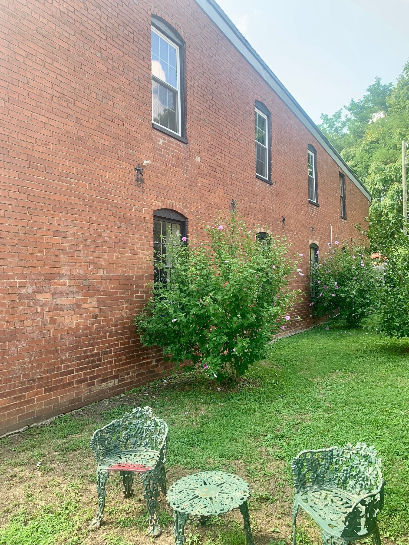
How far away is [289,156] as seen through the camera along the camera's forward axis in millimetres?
12133

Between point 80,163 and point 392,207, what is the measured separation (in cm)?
2486

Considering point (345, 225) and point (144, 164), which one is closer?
point (144, 164)

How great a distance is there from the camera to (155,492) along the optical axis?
8.64ft

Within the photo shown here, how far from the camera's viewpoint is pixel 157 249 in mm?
6652

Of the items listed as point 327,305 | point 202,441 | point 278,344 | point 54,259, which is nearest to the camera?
point 202,441

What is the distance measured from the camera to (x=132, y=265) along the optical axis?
601 centimetres

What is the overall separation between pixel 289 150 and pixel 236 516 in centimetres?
1125

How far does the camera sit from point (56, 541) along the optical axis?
2.54 meters

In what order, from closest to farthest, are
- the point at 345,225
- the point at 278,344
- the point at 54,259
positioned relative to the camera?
the point at 54,259 < the point at 278,344 < the point at 345,225

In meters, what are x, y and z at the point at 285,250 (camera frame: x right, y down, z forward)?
(1.41, -0.39, 6.59)

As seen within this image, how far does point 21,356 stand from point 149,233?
2838mm

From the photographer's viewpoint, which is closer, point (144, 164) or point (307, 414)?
point (307, 414)

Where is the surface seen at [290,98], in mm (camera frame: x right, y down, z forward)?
(2823, -5704, 12328)

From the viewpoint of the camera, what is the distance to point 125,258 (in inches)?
232

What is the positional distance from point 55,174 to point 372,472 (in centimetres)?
465

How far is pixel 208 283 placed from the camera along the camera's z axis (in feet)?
18.0

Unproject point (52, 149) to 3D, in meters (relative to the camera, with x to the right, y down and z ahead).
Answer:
(-1.96, -1.58, 4.85)

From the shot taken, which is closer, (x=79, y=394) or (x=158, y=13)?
(x=79, y=394)

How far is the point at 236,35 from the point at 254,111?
182 centimetres

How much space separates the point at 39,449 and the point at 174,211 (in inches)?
177

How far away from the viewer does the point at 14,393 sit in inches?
169

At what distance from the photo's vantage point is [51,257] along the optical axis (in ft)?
15.7
